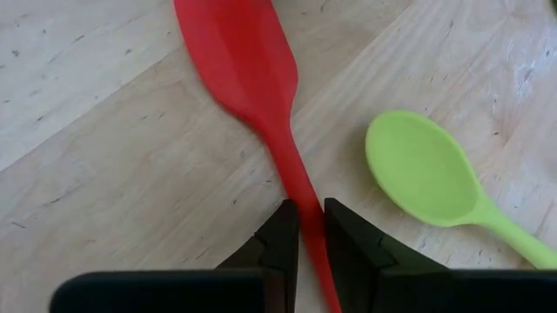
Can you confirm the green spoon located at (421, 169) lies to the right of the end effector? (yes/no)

yes

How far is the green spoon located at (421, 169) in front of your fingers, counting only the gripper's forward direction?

The green spoon located at (421, 169): 9 mm.

